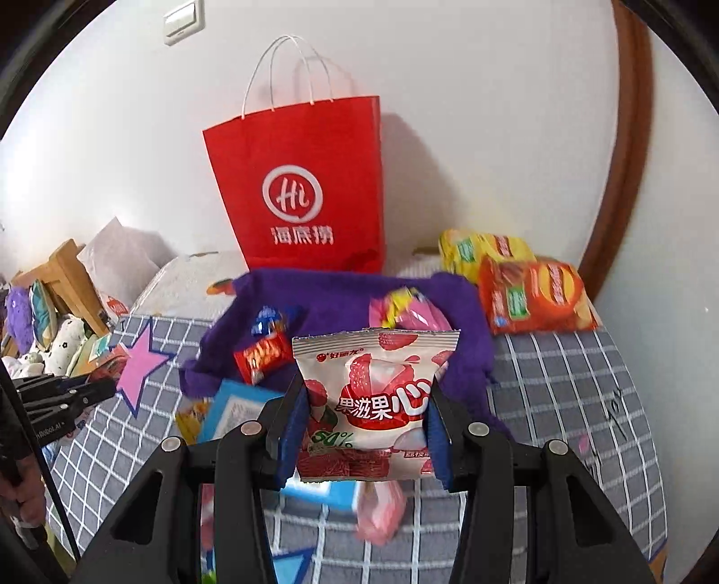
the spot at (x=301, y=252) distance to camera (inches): 16
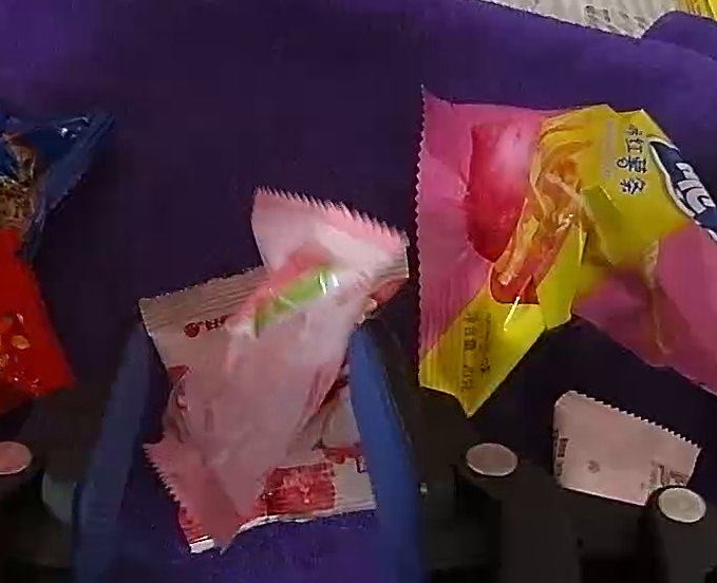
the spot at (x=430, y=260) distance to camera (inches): 7
